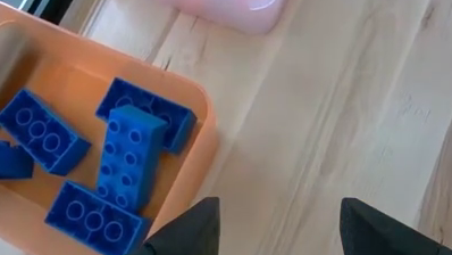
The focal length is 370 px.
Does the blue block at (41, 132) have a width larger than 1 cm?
Yes
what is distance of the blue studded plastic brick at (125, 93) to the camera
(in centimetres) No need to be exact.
Approximately 27 cm
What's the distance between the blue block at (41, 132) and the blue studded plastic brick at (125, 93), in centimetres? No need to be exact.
Approximately 7 cm
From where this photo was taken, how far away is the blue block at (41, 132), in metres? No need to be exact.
Approximately 0.27 m
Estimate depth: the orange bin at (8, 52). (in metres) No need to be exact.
Approximately 0.28 m
